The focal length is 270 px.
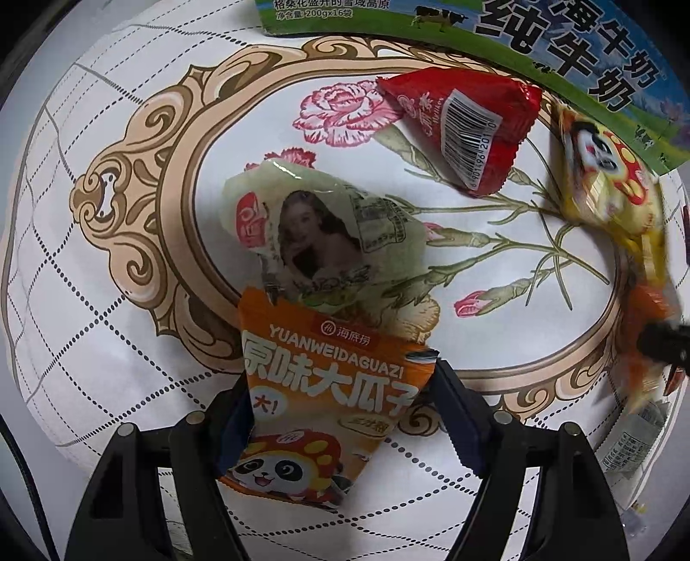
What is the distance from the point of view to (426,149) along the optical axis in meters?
0.090

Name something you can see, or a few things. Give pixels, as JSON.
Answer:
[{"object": "tablecloth", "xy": [86, 328]}, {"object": "orange seed packet", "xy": [321, 401]}]

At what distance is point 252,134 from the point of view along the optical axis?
9.2 cm

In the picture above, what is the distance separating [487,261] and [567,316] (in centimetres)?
5.7

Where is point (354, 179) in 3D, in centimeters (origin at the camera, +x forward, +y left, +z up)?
(9.4, -0.2, 4.2)

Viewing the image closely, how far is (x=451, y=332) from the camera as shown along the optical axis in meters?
0.103

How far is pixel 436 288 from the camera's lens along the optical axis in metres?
0.101

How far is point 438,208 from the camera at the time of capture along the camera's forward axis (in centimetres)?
9.4

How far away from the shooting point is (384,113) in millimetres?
89

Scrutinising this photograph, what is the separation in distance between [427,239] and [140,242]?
136 mm

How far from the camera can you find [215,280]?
10.7cm

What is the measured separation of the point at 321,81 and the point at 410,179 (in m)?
0.059

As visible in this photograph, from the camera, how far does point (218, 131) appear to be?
92mm

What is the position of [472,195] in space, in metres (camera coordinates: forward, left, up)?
(0.093, -0.050, 0.038)

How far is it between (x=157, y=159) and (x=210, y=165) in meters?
0.036
